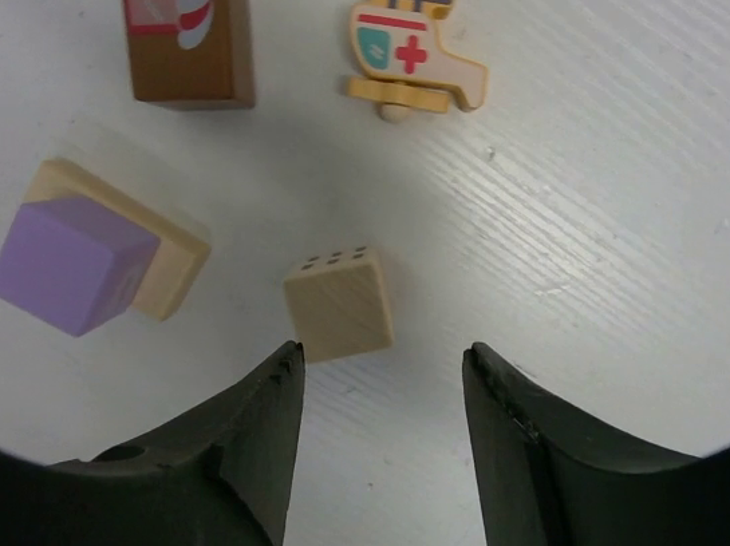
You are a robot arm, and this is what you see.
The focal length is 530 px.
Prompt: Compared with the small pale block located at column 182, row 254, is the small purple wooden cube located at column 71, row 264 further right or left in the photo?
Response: left

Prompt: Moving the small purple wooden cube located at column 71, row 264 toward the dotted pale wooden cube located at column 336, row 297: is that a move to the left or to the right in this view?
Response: right

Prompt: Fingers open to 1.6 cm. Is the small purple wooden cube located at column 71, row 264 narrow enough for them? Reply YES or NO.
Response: NO

